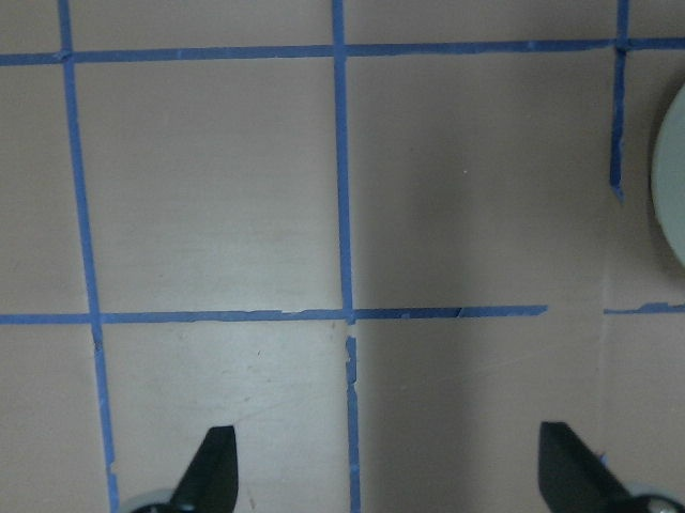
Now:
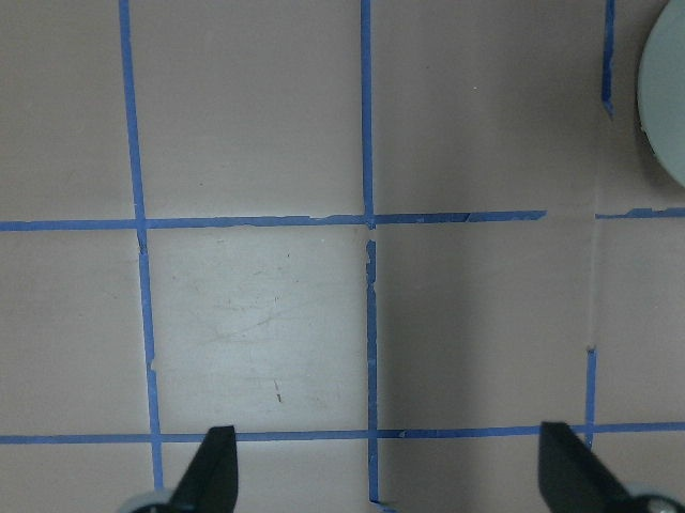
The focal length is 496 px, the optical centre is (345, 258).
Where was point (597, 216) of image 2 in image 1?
[606, 311]
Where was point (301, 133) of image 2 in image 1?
[271, 220]
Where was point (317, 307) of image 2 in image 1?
[291, 408]
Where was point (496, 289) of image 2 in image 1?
[490, 390]
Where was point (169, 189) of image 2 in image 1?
[126, 281]
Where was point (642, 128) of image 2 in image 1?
[657, 218]
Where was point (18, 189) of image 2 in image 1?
out of view
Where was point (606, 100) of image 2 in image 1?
[615, 185]
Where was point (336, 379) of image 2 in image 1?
[313, 486]
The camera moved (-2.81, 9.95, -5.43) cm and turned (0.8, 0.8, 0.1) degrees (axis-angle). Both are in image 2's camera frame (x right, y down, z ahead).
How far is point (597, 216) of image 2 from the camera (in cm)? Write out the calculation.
In image 1: (606, 311)
Lens distortion: small
With the camera's turn undone = (606, 311) rotated by (-0.8, -0.8, -0.1) degrees = (598, 317)
Shift in y = 317 - 216 = 101 px
Pixels from centre = 317 - 258 = 59 px
Depth = (focal length * move down - pixels from centre * move ahead) / shift = (496 * 9.95 - 59 * (-5.43)) / 101 = (4935.2 - (-320.37)) / 101 = 5255.57 / 101 = 52.0 cm
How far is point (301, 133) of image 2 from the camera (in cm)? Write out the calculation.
In image 1: (271, 220)
Lens distortion: small
With the camera's turn undone = (271, 220) rotated by (-0.8, -0.8, -0.1) degrees = (264, 227)
Shift in y = 227 - 133 = 94 px
Pixels from centre = 227 - 258 = -31 px
Depth = (focal length * move down - pixels from centre * move ahead) / shift = (496 * 9.95 - (-31) * (-5.43)) / 94 = (4935.2 - 168.33) / 94 = 4766.87 / 94 = 50.7 cm
